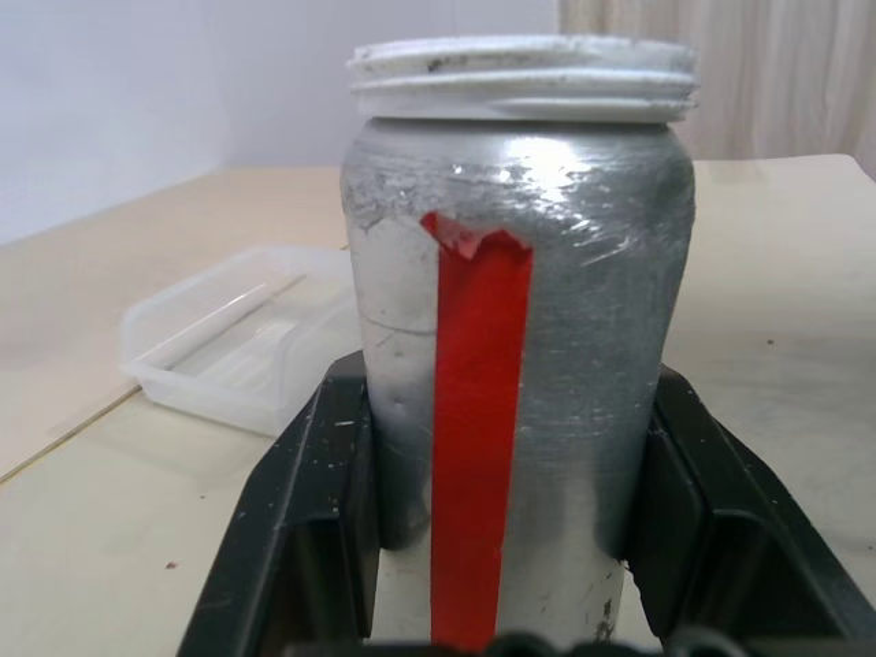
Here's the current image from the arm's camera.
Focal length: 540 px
Question: What's the end-to-end length of the lid @ (x=512, y=78)? Tell me briefly.
Answer: My estimate is 0.038 metres.

Question: Give me the range from the camera to the lid @ (x=512, y=78). Tell me briefly.
Answer: Close to 0.054 metres.

Question: Roughly how far is the lid @ (x=512, y=78) from the red strip @ (x=460, y=550) in the actual scene? Tell me briefly.
Answer: It comes to 0.054 metres.

